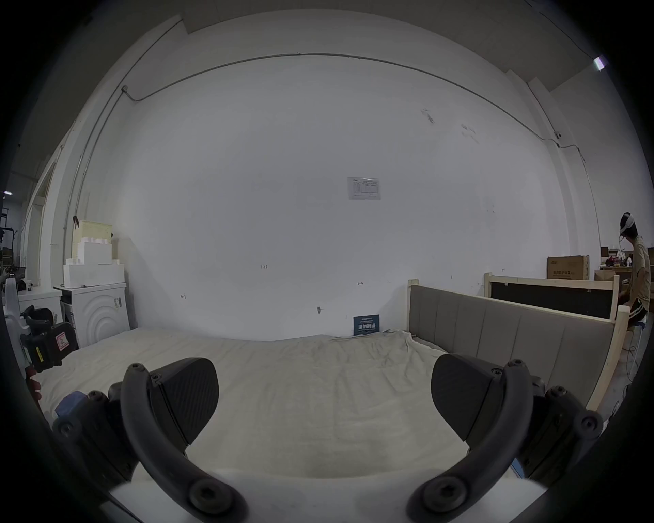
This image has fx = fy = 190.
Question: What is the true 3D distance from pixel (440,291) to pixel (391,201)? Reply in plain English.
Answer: It's about 71.5 centimetres.

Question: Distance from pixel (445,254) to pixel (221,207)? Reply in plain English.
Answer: Best guess: 163.8 centimetres.

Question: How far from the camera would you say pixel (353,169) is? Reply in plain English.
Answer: Depth: 123.8 centimetres.

